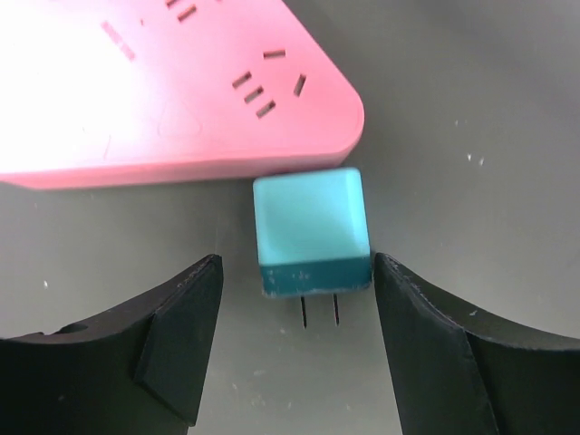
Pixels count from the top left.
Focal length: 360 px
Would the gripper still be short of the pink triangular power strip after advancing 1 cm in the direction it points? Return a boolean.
True
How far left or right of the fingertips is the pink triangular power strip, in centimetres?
left 5.6
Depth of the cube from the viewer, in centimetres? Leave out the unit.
12.4
